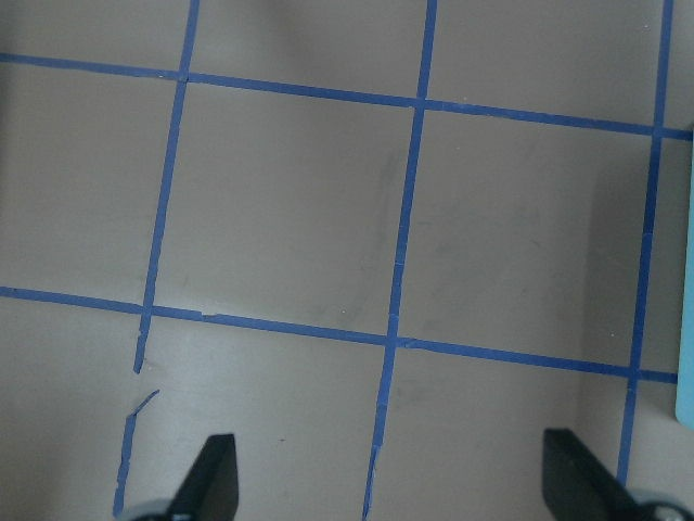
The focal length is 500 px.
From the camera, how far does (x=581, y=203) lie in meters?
0.494

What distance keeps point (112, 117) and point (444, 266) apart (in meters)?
0.369

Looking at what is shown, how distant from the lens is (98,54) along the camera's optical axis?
514mm

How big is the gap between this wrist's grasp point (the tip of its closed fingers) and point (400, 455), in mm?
357

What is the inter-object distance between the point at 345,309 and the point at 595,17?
38.6 centimetres

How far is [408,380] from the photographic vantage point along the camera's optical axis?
1.613ft

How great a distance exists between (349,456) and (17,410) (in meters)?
0.337

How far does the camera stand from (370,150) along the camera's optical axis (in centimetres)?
50.2

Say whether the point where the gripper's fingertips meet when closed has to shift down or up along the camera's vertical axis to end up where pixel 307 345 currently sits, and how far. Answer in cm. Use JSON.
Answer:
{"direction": "down", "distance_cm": 2.8}

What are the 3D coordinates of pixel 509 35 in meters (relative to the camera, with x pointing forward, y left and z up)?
(0.503, -0.157, 0.223)

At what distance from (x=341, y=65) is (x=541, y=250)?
0.272 meters

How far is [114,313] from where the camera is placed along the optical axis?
0.502 metres

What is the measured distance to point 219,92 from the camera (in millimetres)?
509

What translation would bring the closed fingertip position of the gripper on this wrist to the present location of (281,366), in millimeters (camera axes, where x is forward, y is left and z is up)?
(336, 82, -48)

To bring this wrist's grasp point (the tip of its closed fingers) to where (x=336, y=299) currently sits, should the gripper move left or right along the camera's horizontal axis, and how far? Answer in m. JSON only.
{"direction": "left", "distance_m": 0.028}

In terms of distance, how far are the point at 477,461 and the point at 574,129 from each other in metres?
0.340

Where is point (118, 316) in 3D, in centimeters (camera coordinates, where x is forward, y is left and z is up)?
(50.2, 23.5, -5.9)

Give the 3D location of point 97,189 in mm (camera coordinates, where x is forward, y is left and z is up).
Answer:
(508, 260, 69)

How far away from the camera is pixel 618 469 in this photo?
0.482 metres

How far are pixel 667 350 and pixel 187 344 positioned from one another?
18.56 inches

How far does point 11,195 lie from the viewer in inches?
20.08

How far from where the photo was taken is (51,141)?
1.677 ft
